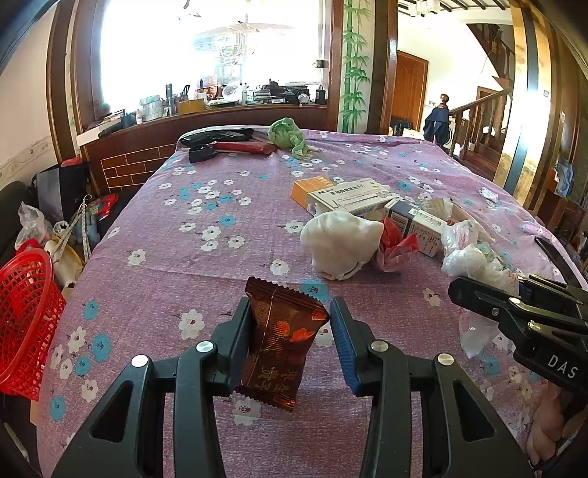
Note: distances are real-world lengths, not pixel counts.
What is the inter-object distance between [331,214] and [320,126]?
2.588 ft

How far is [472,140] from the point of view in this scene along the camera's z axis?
2196 mm

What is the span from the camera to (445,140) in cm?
228.8

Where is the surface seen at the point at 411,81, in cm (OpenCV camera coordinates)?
(250.2, -344.9, 334.3)

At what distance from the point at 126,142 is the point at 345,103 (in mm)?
1029

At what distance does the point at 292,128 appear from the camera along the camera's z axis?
499 mm

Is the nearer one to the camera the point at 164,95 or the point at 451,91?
the point at 164,95

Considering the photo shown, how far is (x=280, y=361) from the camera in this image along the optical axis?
9.7cm

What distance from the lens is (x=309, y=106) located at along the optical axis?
2.482 feet

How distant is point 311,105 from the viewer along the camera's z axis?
0.763 metres

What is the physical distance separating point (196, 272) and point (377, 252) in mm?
165

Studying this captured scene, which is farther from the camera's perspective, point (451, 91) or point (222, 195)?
point (451, 91)

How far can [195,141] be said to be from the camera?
520 mm

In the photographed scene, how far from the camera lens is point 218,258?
21.7 centimetres

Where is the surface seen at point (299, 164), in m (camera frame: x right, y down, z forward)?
(0.014, -0.160, 0.432)

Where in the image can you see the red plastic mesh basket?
(28,324)

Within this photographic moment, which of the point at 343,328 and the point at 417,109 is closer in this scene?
the point at 343,328

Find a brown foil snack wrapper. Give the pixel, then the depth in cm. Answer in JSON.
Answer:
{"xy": [281, 346], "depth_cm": 9.9}

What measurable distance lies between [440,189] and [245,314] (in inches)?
18.16

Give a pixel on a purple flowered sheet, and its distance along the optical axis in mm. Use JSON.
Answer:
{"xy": [206, 257], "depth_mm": 217}

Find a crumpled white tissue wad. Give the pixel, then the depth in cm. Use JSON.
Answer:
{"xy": [340, 244], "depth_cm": 17.7}
